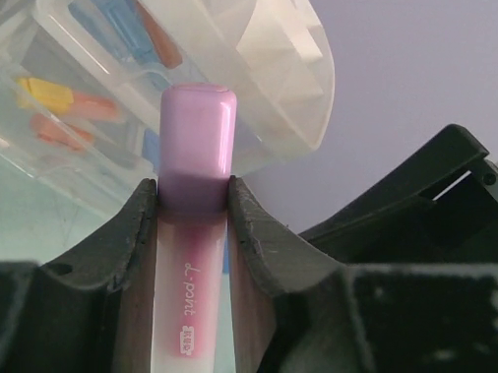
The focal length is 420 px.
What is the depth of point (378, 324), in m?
0.033
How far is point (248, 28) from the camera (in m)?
0.300
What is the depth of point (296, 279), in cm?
6.6
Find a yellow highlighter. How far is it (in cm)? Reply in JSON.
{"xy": [71, 102], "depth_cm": 32.1}
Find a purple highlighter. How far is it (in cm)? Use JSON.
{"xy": [199, 104], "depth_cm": 13.2}
